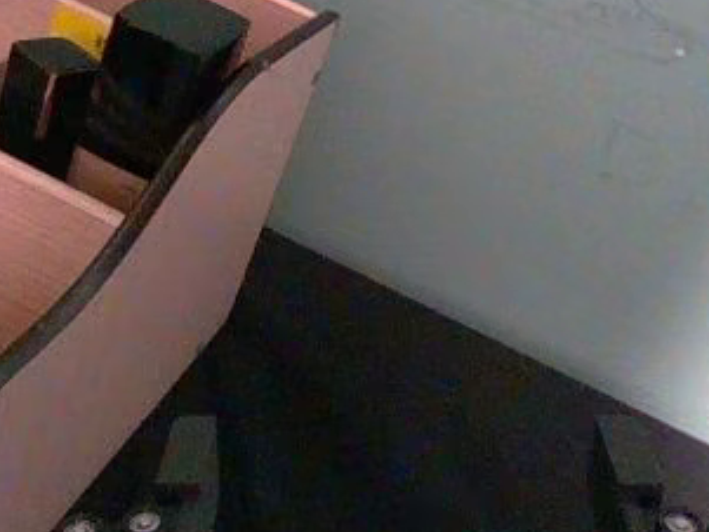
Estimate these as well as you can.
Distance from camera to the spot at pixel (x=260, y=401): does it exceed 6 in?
Yes
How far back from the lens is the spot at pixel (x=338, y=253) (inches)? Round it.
18 in
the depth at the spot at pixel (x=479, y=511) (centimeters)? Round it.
35 cm
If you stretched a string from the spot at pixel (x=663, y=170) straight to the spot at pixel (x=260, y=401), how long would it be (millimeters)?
195 mm
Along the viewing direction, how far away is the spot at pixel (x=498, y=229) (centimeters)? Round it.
43 cm
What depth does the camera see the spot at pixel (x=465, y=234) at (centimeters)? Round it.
43 cm
